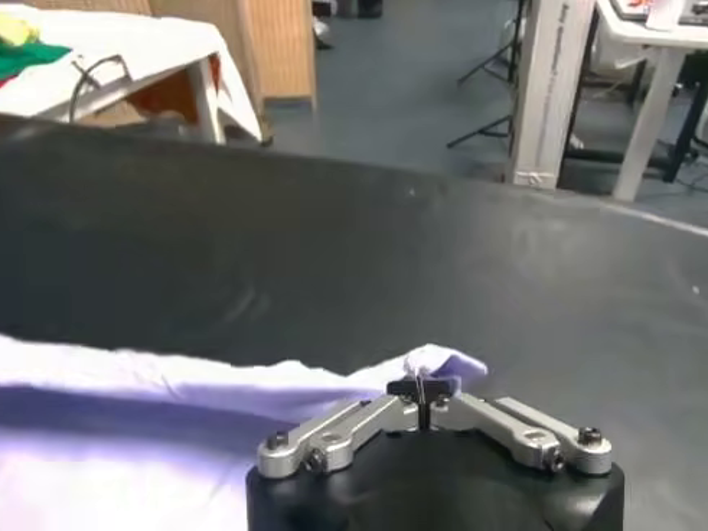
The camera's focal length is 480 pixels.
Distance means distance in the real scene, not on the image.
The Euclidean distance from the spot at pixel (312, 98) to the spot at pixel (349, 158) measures 62.9 cm.
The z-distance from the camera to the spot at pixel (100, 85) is 89.2 cm.
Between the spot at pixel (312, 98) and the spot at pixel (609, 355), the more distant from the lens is the spot at pixel (312, 98).
